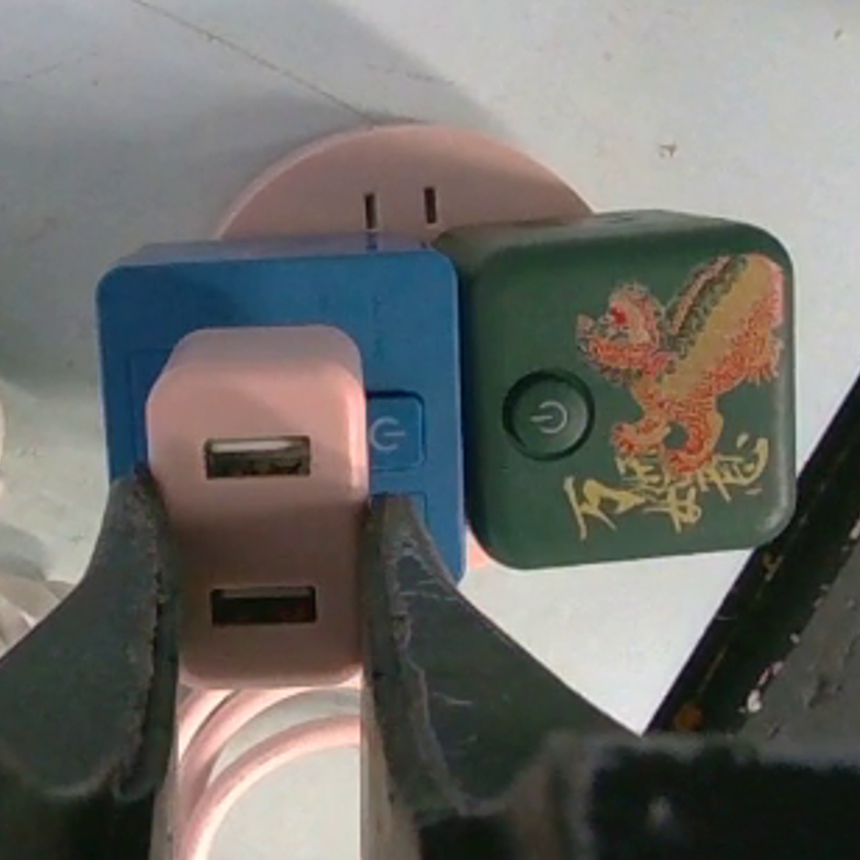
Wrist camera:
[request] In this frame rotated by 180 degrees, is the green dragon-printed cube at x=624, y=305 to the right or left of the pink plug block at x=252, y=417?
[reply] left
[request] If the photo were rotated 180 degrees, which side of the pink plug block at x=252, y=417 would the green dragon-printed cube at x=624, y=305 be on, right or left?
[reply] left
